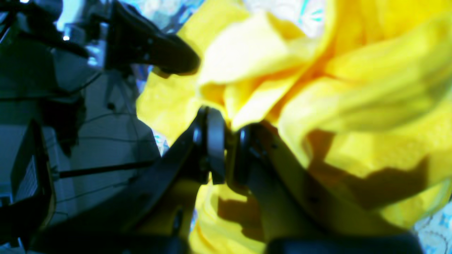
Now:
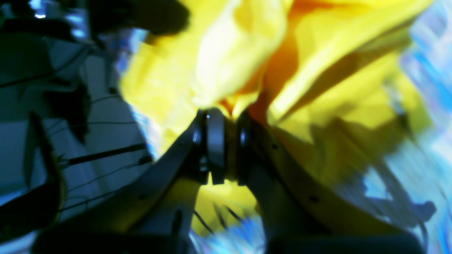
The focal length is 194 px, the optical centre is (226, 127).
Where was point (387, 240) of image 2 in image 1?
on the gripper
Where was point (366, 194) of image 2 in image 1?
hidden
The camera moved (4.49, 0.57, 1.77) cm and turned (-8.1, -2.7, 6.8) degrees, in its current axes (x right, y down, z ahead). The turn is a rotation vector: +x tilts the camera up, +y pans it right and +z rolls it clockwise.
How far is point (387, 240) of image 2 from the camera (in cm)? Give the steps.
Match in image 1: it moves with the camera, so can't triangulate
Depth ~ 3.8 cm
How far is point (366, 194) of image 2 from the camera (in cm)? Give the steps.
Match in image 1: hidden, so can't triangulate
Depth ~ 14.1 cm
